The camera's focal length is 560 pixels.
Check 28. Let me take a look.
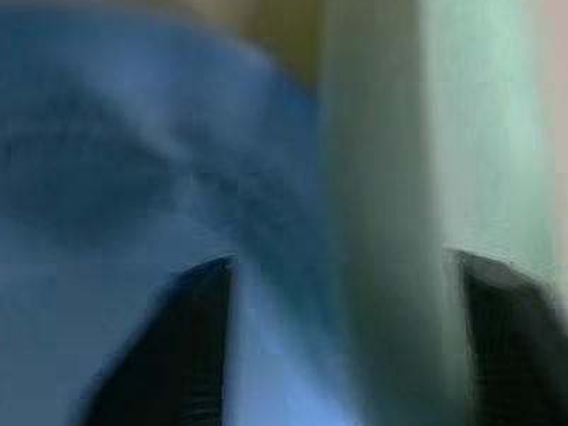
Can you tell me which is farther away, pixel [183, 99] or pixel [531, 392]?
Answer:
Of pixel [183, 99] and pixel [531, 392], the one farther from the camera is pixel [183, 99].
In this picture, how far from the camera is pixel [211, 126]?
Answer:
By my estimate, pixel [211, 126] is 4 inches from the camera.
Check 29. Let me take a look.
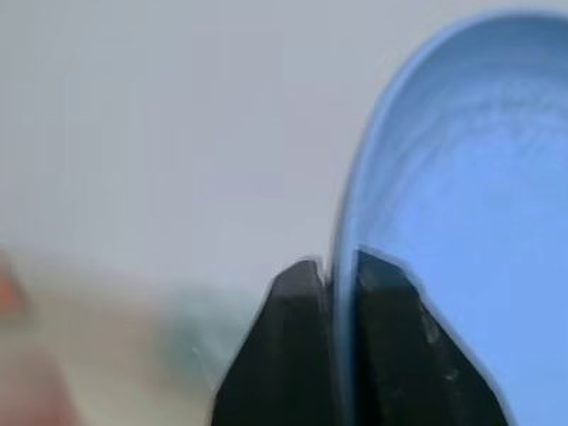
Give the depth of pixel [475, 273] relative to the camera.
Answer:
The distance between the lens and pixel [475, 273] is 5 inches.
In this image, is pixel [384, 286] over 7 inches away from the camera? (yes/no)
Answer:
No.
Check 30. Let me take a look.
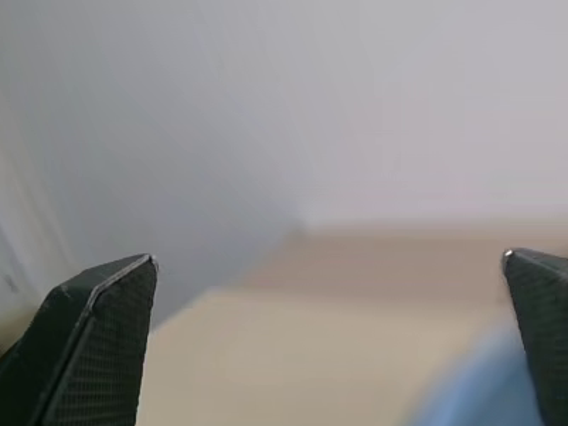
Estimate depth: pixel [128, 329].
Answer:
The depth of pixel [128, 329] is 3 inches.
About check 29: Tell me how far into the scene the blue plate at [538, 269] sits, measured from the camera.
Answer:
The blue plate at [538, 269] lies at roughly 6 inches from the camera.
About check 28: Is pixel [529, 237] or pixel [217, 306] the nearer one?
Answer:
Between pixel [217, 306] and pixel [529, 237], the nearer to the camera turns out to be pixel [217, 306].
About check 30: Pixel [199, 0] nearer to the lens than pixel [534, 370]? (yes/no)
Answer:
No.
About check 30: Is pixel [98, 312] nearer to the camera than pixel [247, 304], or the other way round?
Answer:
Out of pixel [247, 304] and pixel [98, 312], closest to the camera is pixel [98, 312].
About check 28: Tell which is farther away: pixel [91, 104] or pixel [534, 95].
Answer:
In terms of distance to the camera, between pixel [91, 104] and pixel [534, 95] the larger belongs to pixel [534, 95].
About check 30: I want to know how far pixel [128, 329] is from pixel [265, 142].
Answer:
The 3D distance between pixel [128, 329] and pixel [265, 142] comes to 31 inches.
